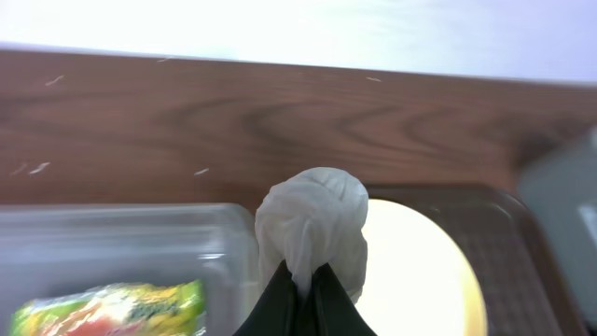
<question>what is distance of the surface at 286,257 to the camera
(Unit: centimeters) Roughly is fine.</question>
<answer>approximately 9 centimeters</answer>
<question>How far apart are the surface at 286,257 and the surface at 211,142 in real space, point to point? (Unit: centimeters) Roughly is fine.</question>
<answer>approximately 27 centimeters</answer>
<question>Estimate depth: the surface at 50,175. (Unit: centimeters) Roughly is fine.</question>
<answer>approximately 30 centimeters</answer>
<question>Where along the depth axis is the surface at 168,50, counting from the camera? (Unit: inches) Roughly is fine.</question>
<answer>approximately 15 inches</answer>
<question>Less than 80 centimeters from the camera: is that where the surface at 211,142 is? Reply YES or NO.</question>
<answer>YES</answer>
